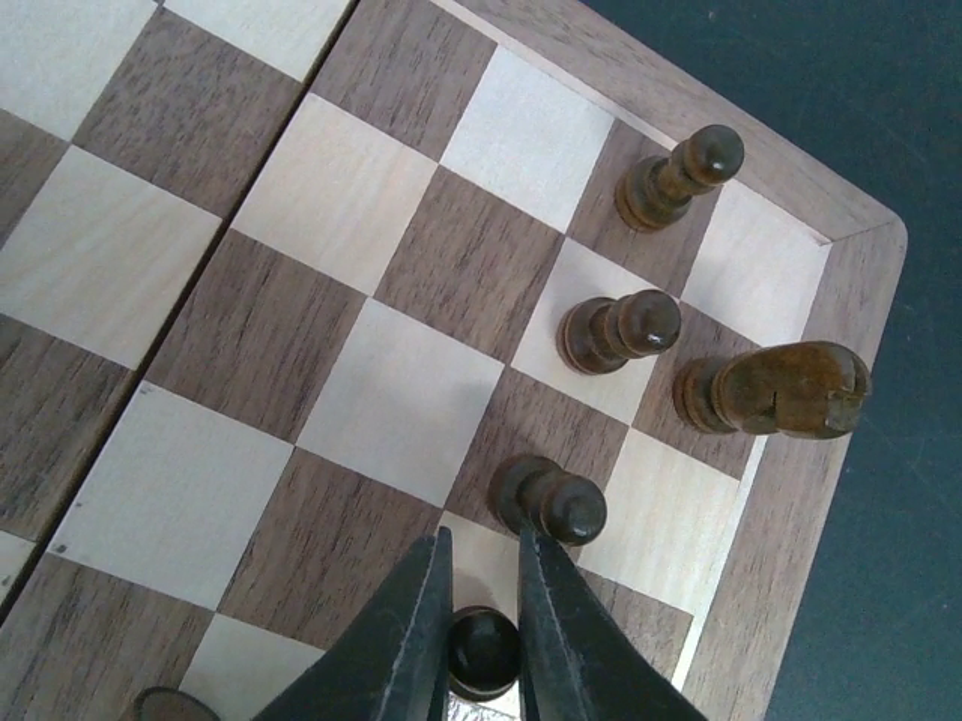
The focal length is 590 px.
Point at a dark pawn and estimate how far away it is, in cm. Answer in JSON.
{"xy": [656, 188], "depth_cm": 11.9}
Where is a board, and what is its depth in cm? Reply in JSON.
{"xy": [302, 241], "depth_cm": 10.9}
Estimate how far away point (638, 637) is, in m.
0.120
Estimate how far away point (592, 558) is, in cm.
11.9
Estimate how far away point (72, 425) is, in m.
0.096
